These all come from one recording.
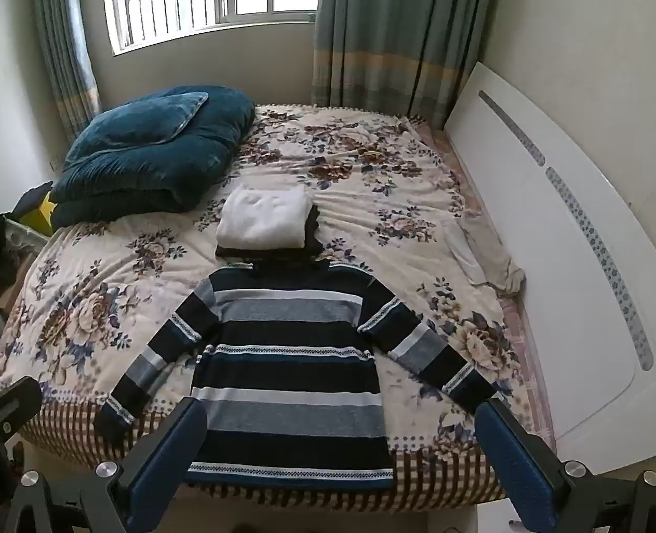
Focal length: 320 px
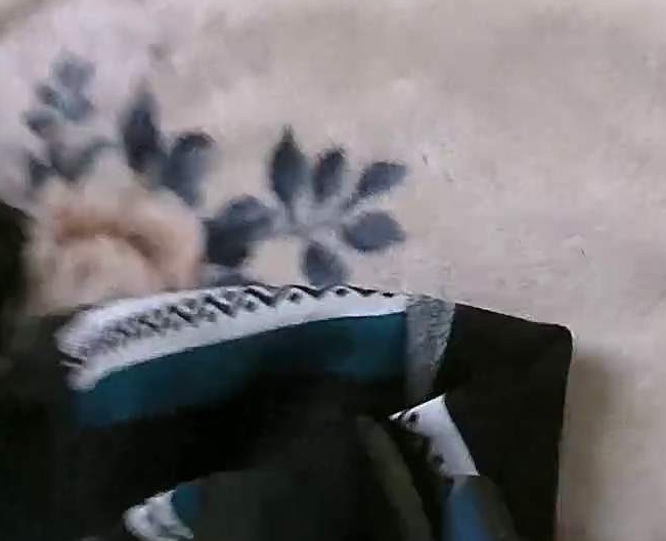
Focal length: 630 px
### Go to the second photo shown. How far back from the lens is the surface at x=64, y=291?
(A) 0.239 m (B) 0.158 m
(A)

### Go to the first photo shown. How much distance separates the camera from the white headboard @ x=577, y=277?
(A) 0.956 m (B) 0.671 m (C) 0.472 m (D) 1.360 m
(B)

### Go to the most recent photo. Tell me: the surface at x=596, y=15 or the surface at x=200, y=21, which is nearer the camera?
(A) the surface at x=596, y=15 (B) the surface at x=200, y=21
(A)

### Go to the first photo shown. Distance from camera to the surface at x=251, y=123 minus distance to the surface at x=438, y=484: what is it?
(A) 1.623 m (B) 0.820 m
(B)

